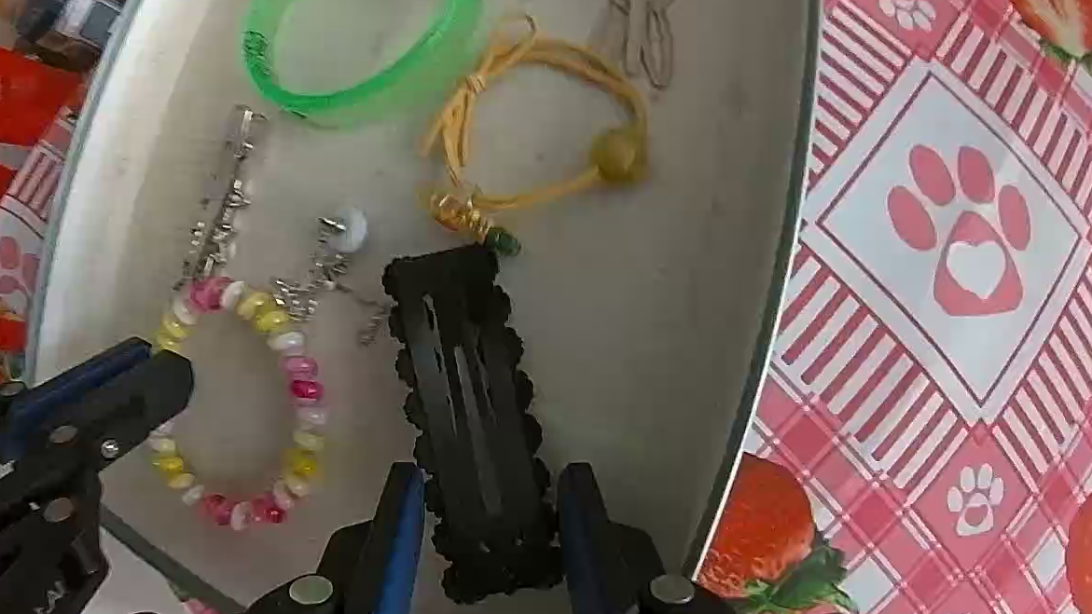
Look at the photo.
1. Straight-line distance, the tray at [644, 293] to the black scalloped clip at [468, 399]? (in inches) Answer in JSON.
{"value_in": 1.8}
2. Before I do anything, I need to know how wide the black scalloped clip at [468, 399] is. (in inches) Answer in JSON.
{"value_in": 1.0}
3. Next: overall length of the black scalloped clip at [468, 399]. (in inches) Answer in JSON.
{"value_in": 3.1}
